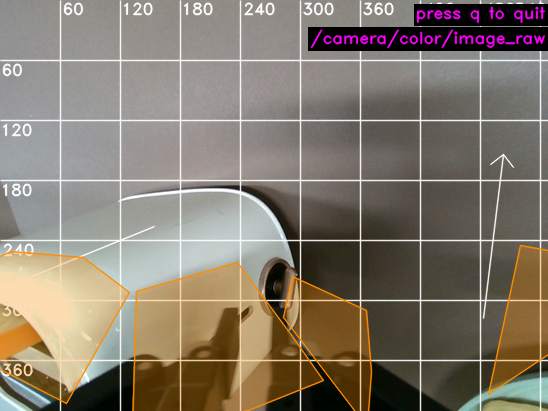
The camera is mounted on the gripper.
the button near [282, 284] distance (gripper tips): 8 cm
